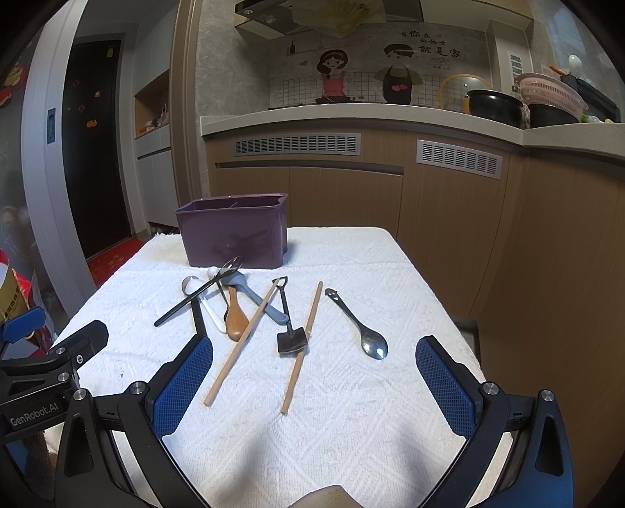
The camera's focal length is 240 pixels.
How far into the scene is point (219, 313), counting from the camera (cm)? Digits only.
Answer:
29.6
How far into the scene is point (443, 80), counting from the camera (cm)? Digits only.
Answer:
85.8
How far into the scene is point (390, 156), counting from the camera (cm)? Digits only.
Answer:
71.8
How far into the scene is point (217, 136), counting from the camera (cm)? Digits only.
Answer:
98.7
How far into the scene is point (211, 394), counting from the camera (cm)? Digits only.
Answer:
18.9
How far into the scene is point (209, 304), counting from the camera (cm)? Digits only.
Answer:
31.2
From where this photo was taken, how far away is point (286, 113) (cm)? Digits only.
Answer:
77.4
